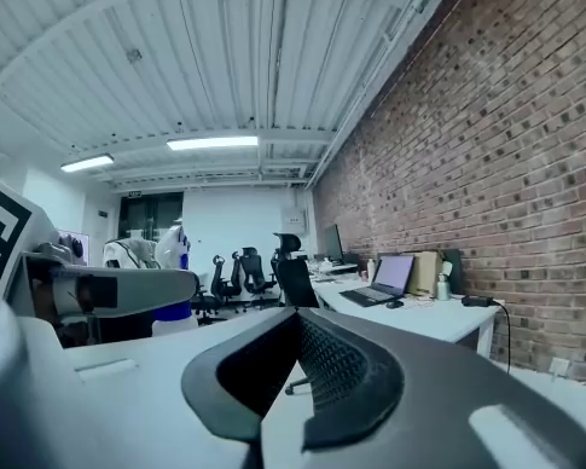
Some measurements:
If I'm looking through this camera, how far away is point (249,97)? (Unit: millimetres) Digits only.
1730
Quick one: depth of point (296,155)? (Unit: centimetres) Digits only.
308.1
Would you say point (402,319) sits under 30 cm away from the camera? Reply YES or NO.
NO.
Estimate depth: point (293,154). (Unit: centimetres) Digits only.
305.2
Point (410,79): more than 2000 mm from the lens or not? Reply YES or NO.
NO.
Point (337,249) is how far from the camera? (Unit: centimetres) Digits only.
182.8
